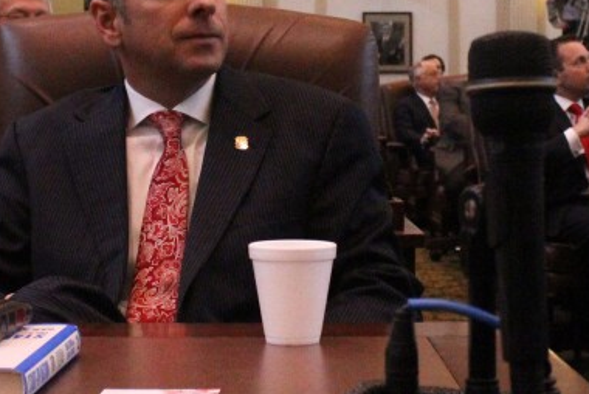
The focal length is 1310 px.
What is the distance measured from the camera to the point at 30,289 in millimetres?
1714

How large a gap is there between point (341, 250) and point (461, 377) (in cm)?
88

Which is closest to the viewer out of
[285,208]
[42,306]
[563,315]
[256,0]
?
[42,306]

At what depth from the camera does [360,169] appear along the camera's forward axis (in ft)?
6.71

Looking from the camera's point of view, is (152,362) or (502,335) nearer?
(502,335)

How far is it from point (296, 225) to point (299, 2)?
1106 centimetres

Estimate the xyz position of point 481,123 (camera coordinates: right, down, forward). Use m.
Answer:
(0.11, -0.04, 0.79)

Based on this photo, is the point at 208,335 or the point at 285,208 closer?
the point at 208,335

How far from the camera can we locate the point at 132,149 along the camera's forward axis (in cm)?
211

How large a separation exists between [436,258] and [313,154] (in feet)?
19.9

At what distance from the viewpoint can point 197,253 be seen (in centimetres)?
191

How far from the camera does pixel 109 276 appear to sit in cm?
193

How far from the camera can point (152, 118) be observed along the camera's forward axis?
2.12m

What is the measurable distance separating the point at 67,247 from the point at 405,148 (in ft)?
23.4

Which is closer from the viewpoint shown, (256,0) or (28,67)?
(28,67)

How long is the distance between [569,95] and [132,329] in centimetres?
451

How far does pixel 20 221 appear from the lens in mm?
2020

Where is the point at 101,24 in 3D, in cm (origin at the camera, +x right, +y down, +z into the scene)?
(-33, -30, 223)

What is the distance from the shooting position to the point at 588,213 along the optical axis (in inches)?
200

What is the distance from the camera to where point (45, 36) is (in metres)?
2.37

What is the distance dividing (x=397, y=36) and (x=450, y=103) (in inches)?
214

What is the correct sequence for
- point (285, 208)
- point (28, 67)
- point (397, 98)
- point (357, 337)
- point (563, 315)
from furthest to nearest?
point (397, 98) > point (563, 315) > point (28, 67) > point (285, 208) > point (357, 337)

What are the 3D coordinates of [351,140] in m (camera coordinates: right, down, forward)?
(0.09, -0.09, 2.06)
